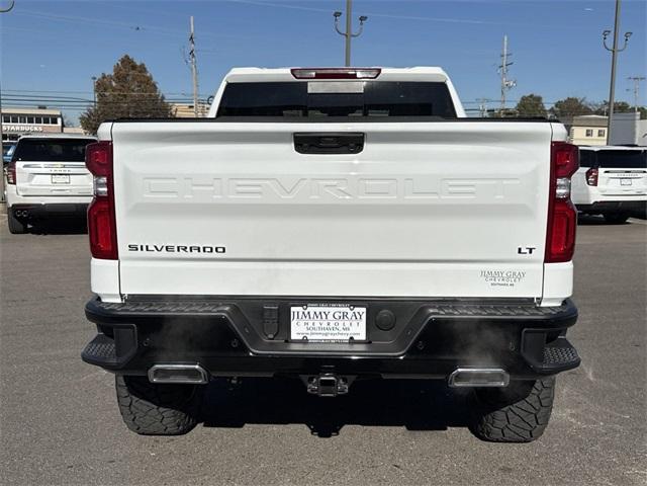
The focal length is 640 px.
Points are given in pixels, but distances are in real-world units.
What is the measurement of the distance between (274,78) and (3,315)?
394 cm

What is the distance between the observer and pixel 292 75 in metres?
4.89

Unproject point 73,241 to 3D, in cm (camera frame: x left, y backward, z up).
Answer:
(481, -1241, 3)

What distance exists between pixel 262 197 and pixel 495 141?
1.11 metres

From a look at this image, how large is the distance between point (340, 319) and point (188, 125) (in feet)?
3.81

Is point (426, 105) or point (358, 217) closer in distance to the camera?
point (358, 217)

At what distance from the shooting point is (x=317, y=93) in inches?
195

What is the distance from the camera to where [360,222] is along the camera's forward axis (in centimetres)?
305

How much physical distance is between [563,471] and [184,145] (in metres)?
2.59

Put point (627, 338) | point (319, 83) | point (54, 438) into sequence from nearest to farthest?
point (54, 438) → point (319, 83) → point (627, 338)

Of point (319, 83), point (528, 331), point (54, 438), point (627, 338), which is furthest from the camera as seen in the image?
point (627, 338)

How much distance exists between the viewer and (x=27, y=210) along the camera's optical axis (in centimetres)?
1246

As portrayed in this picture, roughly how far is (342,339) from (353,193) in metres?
0.70

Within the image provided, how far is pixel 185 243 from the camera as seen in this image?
10.1 feet

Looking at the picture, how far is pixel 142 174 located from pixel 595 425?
10.2 ft

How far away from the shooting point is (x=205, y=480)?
3.34 m

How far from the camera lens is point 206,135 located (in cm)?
301

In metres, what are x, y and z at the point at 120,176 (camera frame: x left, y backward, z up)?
(0.95, -3.03, 0.31)

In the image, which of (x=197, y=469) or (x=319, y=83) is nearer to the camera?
(x=197, y=469)

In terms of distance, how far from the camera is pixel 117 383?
145 inches

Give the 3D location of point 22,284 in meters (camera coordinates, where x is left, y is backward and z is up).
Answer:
(3.89, -8.34, -0.53)

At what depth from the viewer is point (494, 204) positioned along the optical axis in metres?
3.00
